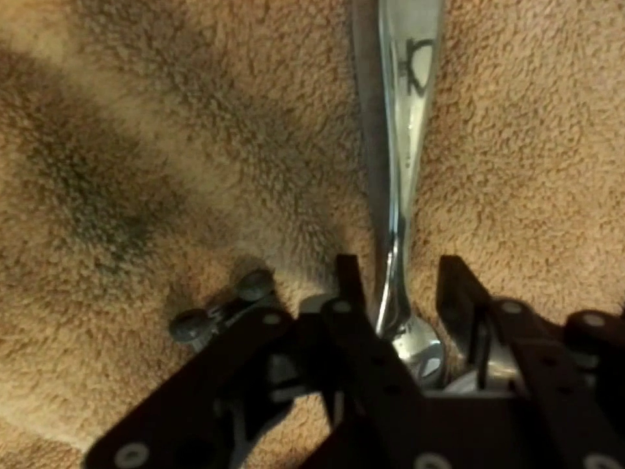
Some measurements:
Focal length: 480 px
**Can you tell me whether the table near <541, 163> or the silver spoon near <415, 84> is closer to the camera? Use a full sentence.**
Of the table near <541, 163> and the silver spoon near <415, 84>, nearest the camera position is the silver spoon.

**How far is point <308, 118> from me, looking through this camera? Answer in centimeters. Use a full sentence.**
Seen from the camera, point <308, 118> lies at a depth of 16.2 cm.

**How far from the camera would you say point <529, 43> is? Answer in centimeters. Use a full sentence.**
From the viewpoint of this photo, point <529, 43> is 17.3 cm away.

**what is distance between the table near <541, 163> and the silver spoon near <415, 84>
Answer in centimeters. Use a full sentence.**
distance from the table near <541, 163> to the silver spoon near <415, 84> is roughly 6.8 cm

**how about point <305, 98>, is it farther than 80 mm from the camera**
Yes.

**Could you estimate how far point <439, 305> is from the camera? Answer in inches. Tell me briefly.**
The distance from the camera to point <439, 305> is 6.6 in.

